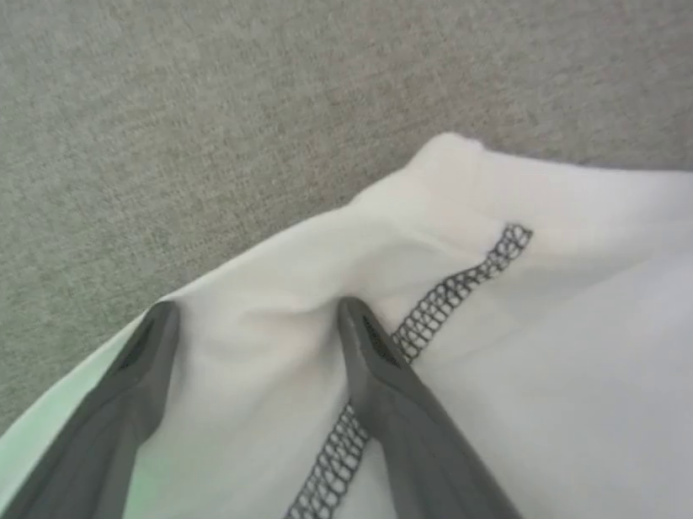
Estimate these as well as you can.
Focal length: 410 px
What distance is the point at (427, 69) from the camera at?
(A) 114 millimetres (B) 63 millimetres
A
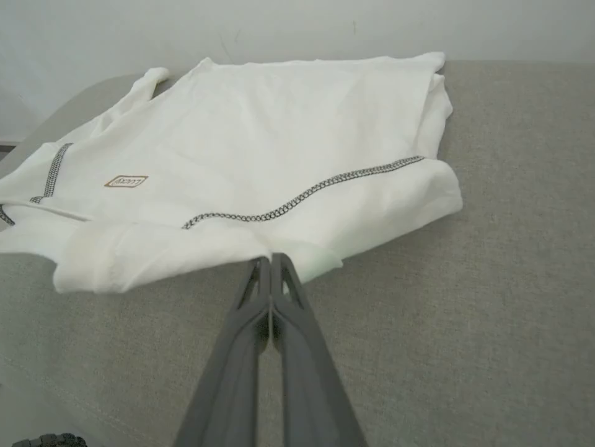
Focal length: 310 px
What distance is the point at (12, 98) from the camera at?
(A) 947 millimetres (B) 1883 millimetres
A
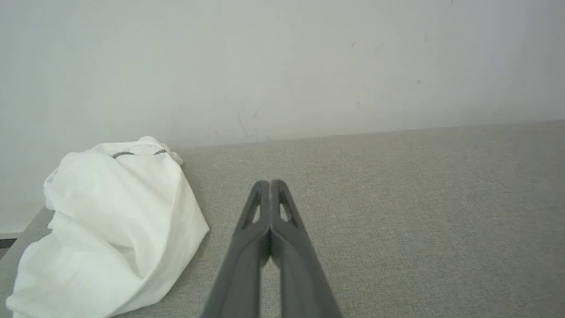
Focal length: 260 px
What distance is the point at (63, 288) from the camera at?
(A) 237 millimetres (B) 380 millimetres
A
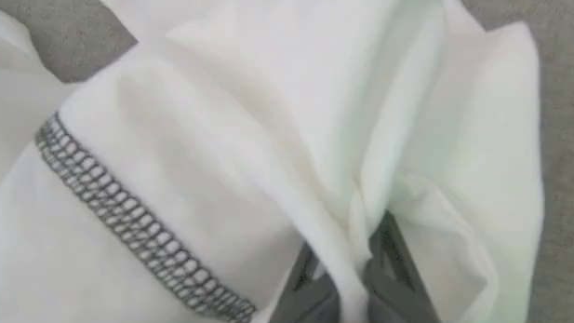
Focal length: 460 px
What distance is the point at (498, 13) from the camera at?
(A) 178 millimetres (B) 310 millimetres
A
